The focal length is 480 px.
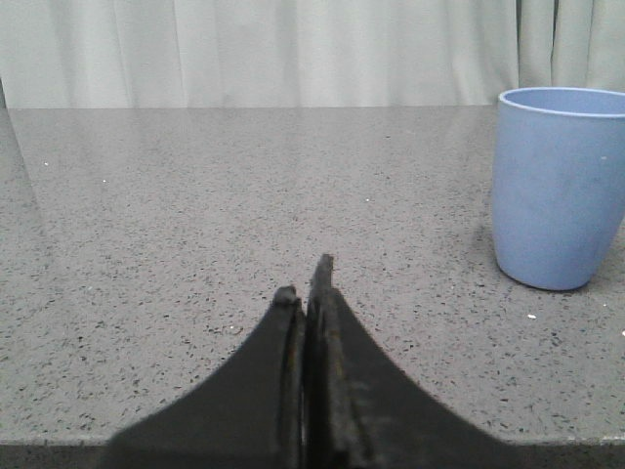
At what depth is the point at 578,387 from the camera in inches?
8.30

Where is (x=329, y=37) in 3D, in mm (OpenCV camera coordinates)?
(25, -266, 730)

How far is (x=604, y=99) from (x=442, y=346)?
0.173 metres

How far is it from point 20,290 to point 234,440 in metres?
0.286

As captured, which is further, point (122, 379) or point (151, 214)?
point (151, 214)

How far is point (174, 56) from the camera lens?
0.734m

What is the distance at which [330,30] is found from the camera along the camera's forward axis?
72.6cm

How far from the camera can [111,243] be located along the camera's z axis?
1.131ft

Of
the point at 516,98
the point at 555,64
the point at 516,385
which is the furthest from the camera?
the point at 555,64

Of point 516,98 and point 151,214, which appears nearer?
point 516,98

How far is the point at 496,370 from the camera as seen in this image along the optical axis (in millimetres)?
221

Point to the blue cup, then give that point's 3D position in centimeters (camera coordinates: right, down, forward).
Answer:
[557, 187], at (12.5, -1.3, 24.7)

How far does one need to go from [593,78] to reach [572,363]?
2.212 ft

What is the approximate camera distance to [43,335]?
250mm

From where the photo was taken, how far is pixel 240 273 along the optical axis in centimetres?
30.3

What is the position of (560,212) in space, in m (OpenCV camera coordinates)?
(0.129, 0.000, 0.252)

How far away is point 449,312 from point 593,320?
0.073 meters

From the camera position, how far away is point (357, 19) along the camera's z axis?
71.7cm
